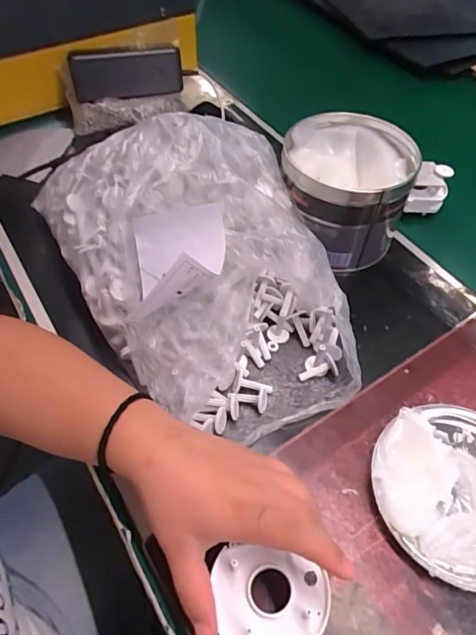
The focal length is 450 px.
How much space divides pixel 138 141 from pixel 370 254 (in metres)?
0.245

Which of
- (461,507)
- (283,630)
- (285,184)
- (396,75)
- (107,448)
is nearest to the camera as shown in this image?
(283,630)

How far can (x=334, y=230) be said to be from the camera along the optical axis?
42.5cm

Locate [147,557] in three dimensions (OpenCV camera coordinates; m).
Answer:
(-0.061, 0.161, 0.304)

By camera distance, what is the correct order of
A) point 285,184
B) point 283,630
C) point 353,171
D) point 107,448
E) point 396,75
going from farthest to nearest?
point 396,75 → point 353,171 → point 285,184 → point 107,448 → point 283,630

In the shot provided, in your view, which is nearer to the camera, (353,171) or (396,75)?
(353,171)

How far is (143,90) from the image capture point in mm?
564

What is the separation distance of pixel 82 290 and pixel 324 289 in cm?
20.3

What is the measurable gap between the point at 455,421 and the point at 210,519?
0.727 feet

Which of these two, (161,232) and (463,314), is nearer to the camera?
(161,232)

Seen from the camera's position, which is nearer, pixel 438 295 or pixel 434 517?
pixel 434 517

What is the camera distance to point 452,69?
2.471 feet

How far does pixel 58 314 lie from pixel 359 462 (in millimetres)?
295

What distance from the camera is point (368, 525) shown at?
1.053 feet

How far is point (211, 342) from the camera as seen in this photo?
37.1cm

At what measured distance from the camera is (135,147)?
394 mm

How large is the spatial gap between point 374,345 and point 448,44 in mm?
666

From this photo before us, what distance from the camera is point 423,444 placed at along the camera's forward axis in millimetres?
331

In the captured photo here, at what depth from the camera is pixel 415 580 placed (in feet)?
0.987

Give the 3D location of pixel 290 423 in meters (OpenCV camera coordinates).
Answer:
(0.042, 0.085, 0.362)

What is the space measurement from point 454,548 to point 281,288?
0.791 feet

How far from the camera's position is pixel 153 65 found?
551mm

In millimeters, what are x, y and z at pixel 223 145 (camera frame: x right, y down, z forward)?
(-12, -147, 388)
